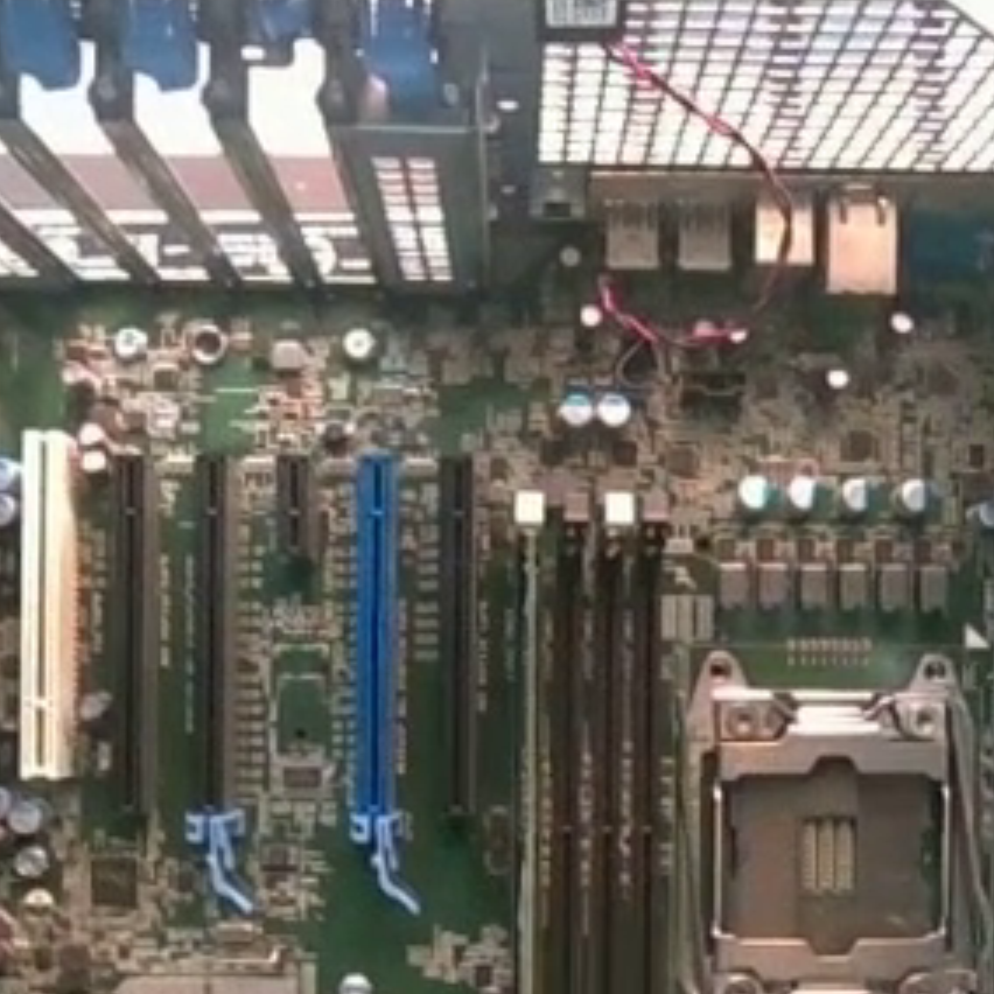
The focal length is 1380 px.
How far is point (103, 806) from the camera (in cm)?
35.1
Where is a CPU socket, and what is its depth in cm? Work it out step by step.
Position in the image: (820, 789)
Opposite edges: (687, 852), (967, 852)
Apparent size = 967 - 687 = 280 px
True size ≈ 7.3 cm
Distance from the camera = focal length · true size / apparent size = 1380 · 7.3 / 280 = 36.0 cm
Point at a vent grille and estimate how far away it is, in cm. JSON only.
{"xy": [845, 85], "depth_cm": 27.4}
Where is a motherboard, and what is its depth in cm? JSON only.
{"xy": [495, 708], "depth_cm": 35.4}
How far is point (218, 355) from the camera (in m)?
0.353
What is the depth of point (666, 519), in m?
0.337
